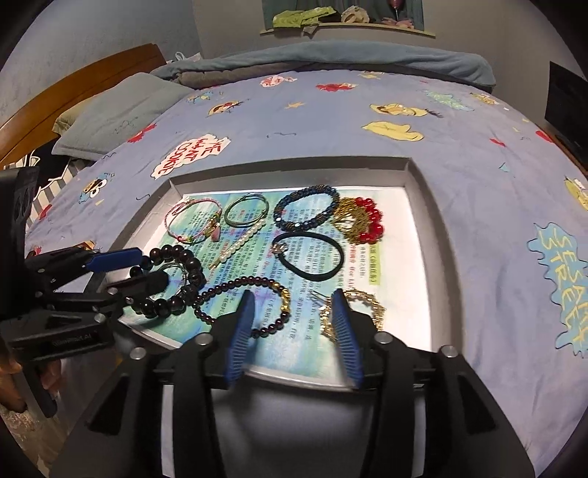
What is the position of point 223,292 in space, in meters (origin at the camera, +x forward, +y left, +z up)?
(0.167, 0.052, -0.040)

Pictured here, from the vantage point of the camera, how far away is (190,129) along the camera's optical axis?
0.498m

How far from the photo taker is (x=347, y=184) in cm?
22.0

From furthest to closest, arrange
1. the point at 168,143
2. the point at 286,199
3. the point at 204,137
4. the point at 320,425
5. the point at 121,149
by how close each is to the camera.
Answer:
the point at 121,149 → the point at 168,143 → the point at 204,137 → the point at 286,199 → the point at 320,425

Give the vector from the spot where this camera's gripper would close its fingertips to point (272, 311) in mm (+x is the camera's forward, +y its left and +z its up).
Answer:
(20, 14, -12)

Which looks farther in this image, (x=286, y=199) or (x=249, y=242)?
(x=286, y=199)

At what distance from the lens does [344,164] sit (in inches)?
8.23

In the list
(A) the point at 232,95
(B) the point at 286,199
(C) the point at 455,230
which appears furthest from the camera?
(A) the point at 232,95

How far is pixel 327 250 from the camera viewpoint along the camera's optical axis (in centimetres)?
17.5

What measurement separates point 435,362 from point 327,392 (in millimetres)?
65

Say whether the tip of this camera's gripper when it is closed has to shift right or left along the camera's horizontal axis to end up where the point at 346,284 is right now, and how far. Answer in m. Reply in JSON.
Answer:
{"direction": "right", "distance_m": 0.037}

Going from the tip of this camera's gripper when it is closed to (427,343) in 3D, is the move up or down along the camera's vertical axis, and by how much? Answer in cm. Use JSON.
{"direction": "down", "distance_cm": 2.5}

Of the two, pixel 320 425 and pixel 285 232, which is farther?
pixel 285 232

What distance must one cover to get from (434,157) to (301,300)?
255mm

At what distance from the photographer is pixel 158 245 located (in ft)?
0.733

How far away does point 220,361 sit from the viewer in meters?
0.067

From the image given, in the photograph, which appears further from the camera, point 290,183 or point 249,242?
point 290,183

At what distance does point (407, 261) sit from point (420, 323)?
49mm

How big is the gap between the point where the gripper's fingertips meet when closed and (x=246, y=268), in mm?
64

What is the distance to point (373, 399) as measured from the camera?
94 mm

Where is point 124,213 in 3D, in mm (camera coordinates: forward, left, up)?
(293, 269, 46)

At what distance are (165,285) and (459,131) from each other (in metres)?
0.495

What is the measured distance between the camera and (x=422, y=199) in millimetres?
162

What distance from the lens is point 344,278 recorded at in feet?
0.511

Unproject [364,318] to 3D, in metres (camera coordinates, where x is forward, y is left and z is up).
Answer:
(0.093, -0.033, -0.035)

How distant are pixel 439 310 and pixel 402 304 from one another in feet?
0.086

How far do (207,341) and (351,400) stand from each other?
0.083 metres
